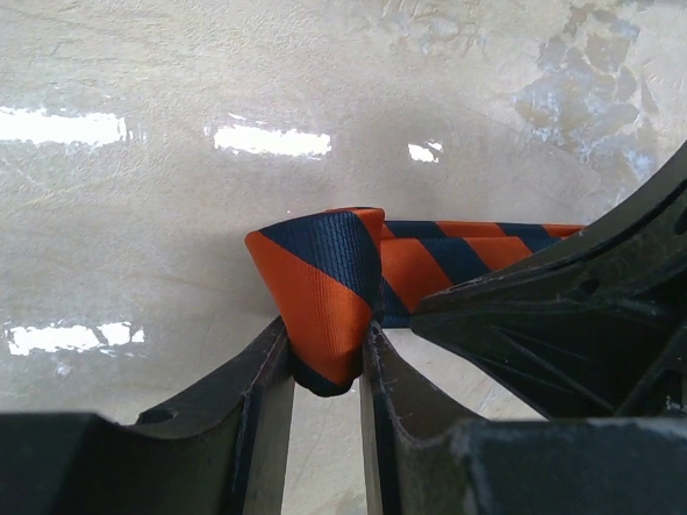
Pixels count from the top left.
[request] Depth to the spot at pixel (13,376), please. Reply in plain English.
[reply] Measured from the camera, the spot at pixel (13,376) is 16.5 centimetres away.
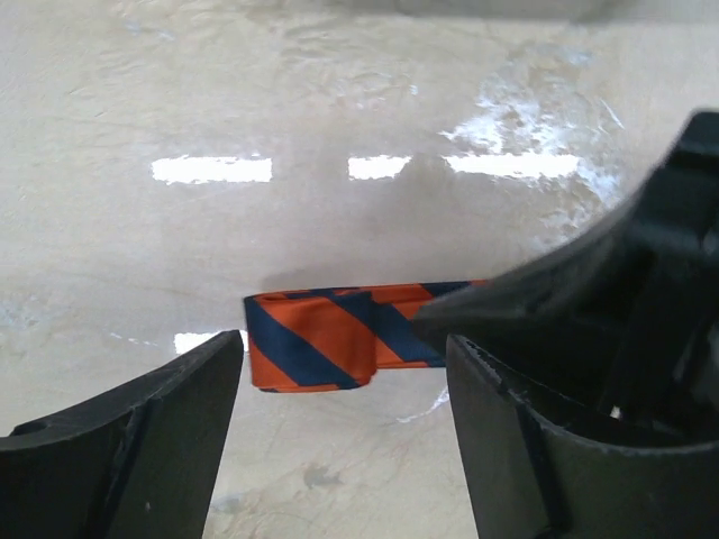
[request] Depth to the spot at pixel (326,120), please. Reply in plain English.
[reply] Measured from the camera, the spot at pixel (326,120) is 23.8 centimetres away.
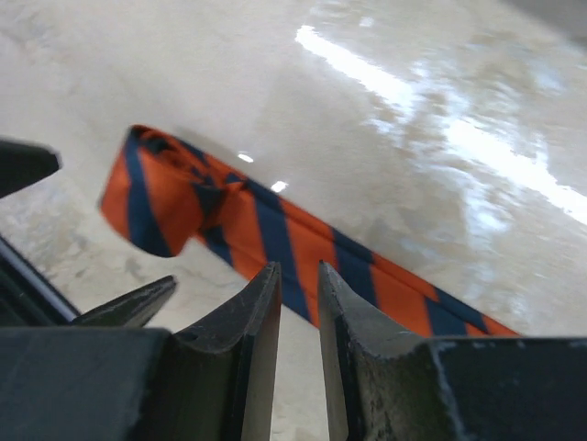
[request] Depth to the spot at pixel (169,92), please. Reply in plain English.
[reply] Measured from the camera, the spot at pixel (169,92) is 24.1 centimetres away.
